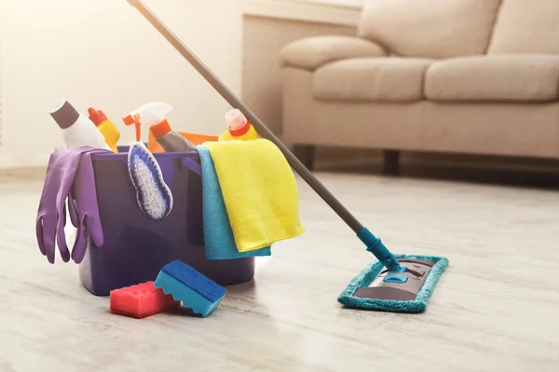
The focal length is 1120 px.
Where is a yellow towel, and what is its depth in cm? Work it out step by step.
Position in the image: (257, 192)
Endpoints: (237, 140), (276, 241)
Size in pixels = sqrt((276 - 237)^2 + (241 - 140)^2) = 108 px
True size ≈ 19.0 cm
Distance = focal length * true size / size in pixels = 1120 * 19.0 / 108 = 197.0 cm
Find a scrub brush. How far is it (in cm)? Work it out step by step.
Position in the image: (149, 183)
Endpoints: (134, 142), (162, 219)
Size in pixels = sqrt((162 - 134)^2 + (219 - 142)^2) = 82 px
True size ≈ 13.7 cm
Distance = focal length * true size / size in pixels = 1120 * 13.7 / 82 = 187.1 cm
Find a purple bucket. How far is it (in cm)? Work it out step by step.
Position in the image: (148, 236)
Endpoints: (100, 210), (252, 262)
Size in pixels = sqrt((252 - 100)^2 + (262 - 210)^2) = 161 px
True size ≈ 27.9 cm
Distance = focal length * true size / size in pixels = 1120 * 27.9 / 161 = 194.1 cm
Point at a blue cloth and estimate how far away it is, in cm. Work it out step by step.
Position in the image: (218, 216)
Endpoints: (197, 146), (232, 259)
Size in pixels = sqrt((232 - 197)^2 + (259 - 146)^2) = 118 px
True size ≈ 20.4 cm
Distance = focal length * true size / size in pixels = 1120 * 20.4 / 118 = 193.6 cm
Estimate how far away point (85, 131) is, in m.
1.969
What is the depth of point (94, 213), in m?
1.851
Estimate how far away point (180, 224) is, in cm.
195.4
